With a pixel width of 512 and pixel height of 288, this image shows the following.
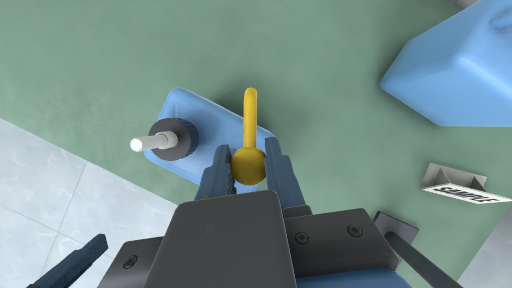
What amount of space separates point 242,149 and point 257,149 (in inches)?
0.44

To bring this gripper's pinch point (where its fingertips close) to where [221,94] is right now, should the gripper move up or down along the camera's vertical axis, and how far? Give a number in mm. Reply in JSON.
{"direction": "up", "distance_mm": 119}

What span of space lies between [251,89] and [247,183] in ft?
0.24

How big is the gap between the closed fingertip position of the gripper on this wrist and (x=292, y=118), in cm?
27.6

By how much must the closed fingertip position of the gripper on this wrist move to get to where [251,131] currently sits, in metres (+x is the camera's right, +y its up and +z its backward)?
(0.002, 0.018, 0.020)

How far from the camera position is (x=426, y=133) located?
407mm

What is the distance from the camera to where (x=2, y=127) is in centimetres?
119.9

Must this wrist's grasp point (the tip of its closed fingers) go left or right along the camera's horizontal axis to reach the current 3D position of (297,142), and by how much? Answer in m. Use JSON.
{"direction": "right", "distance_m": 0.099}

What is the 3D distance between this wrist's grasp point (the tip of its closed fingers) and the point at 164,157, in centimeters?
11.0

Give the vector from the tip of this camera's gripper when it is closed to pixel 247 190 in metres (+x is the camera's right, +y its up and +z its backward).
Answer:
(-0.006, -0.055, -0.097)

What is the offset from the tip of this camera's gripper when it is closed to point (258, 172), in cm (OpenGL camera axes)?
(0.8, -1.2, 1.9)

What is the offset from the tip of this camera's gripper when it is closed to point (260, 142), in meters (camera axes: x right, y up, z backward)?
(0.012, 0.011, -0.089)

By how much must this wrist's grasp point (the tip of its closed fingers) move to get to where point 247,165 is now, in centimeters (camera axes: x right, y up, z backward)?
(-0.1, -0.7, 2.0)

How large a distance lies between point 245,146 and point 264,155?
16 millimetres

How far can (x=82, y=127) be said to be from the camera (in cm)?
42.7

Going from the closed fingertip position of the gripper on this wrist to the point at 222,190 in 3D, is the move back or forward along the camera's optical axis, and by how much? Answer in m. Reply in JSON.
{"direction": "back", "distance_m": 0.052}

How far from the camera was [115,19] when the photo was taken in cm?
40.0

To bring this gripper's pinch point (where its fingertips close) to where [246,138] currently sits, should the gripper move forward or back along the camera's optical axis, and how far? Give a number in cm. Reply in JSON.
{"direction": "back", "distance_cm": 1.9}

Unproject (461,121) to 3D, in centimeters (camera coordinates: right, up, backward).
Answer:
(37.2, 4.1, -33.5)

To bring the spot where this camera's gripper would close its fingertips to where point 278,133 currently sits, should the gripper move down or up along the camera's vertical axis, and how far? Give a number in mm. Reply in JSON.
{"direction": "up", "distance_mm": 33}
